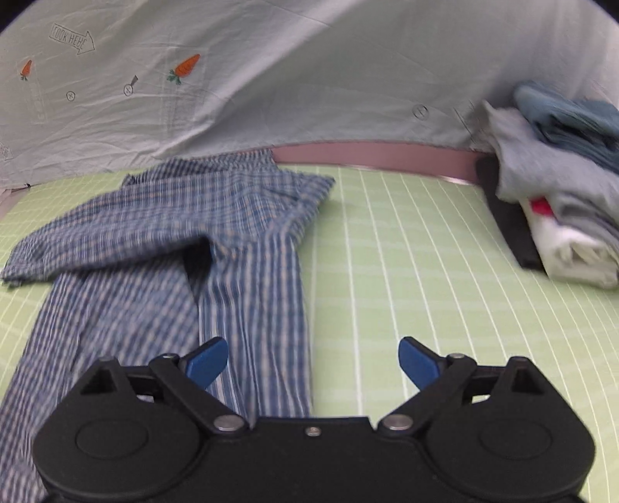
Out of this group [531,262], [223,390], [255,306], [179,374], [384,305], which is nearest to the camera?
[179,374]

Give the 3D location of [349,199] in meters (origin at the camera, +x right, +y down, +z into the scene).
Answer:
(0.051, -0.100, 0.420)

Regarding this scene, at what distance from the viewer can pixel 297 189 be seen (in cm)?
34.2

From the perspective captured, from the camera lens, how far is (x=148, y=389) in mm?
75

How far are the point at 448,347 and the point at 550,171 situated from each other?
0.876 feet

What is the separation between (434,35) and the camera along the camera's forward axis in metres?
0.332

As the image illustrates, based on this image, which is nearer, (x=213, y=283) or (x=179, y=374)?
(x=179, y=374)

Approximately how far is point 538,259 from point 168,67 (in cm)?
68.0

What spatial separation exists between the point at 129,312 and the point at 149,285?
3.3 cm

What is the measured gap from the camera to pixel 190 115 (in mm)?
445

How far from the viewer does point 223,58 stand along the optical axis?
373 millimetres

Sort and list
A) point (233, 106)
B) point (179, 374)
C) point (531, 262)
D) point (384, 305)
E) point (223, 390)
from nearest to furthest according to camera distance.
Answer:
point (179, 374) → point (223, 390) → point (384, 305) → point (531, 262) → point (233, 106)

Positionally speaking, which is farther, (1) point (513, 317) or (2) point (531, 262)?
(2) point (531, 262)

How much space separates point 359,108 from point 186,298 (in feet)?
1.425

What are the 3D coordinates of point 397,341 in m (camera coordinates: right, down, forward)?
(0.074, 0.066, 0.243)

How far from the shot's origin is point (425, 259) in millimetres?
327

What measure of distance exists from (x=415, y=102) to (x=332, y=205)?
0.894ft

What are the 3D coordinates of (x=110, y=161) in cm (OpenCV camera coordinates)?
(-45.6, -23.4, 48.7)

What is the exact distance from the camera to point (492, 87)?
0.383 m

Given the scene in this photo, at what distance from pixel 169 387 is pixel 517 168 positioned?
0.409m

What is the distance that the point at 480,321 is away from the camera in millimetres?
261

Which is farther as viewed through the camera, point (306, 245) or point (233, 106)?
point (233, 106)

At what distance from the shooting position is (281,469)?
0.042 m
